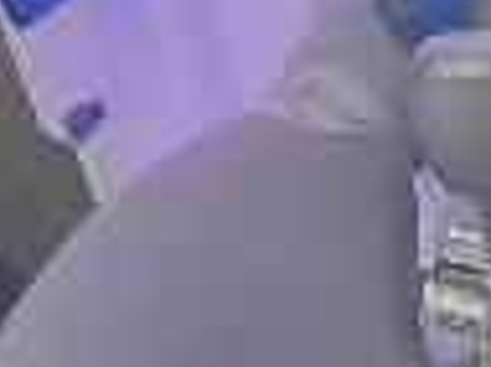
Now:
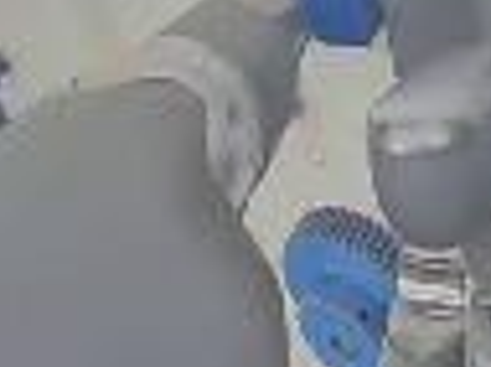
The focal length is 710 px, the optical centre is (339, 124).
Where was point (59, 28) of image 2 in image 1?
[170, 74]
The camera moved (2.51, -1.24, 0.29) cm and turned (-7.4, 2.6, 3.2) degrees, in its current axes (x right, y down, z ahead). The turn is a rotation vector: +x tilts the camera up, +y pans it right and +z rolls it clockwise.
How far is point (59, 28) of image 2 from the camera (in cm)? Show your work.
Match in image 1: (170, 74)
Lens distortion: too large to triangulate
Estimated depth ≈ 22.4 cm
